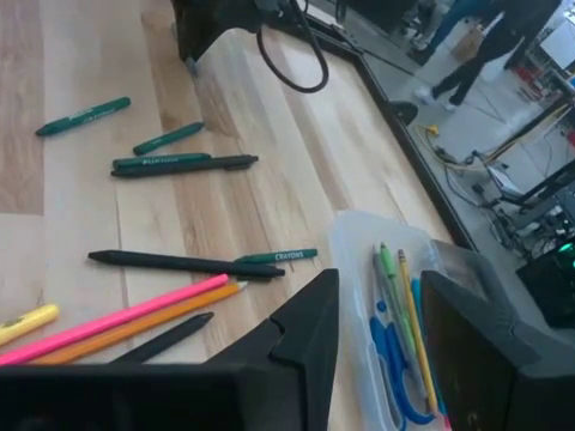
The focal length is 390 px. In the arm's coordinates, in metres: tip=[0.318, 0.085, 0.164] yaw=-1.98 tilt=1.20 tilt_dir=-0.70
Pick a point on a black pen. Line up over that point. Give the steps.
Black pen: pixel (120, 258)
Spot straight below the gripper: (167, 427)
Error right in the picture ≈ -0.059 m
Error up in the picture ≈ 0.092 m
Picture right, in the arm's axes = (cos(yaw), sin(yaw)) = (cos(-1.98), sin(-1.98)) = (-0.398, -0.917)
Picture up, in the arm's axes = (-sin(yaw), cos(yaw)) = (0.917, -0.398)
Move = error right × picture right + error up × picture up = -0.059 × (-0.398, -0.917) + 0.092 × (0.917, -0.398) = (0.108, 0.017) m
Target = tip + move = (0.318, 0.085) + (0.108, 0.017) = (0.426, 0.102) m
Length of the move = √(0.108² + 0.017²) = 0.109 m
Lined up to begin with (within 0.02 m)? 0.109 ≥ 0.02, so no
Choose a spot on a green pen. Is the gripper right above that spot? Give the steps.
Green pen: pixel (98, 111)
Spot straight below the gripper: (167, 427)
Error right in the picture ≈ -0.122 m
Error up in the picture ≈ 0.216 m
Picture right, in the arm's axes = (cos(yaw), sin(yaw)) = (cos(-1.98), sin(-1.98)) = (-0.398, -0.917)
Picture up, in the arm's axes = (-sin(yaw), cos(yaw)) = (0.917, -0.398)
Move = error right × picture right + error up × picture up = -0.122 × (-0.398, -0.917) + 0.216 × (0.917, -0.398) = (0.247, 0.026) m
Target = tip + move = (0.318, 0.085) + (0.247, 0.026) = (0.565, 0.111) m
Length of the move = √(0.247² + 0.026²) = 0.248 m
Lined up (within 0.02 m)? 0.248 ≥ 0.02, so no
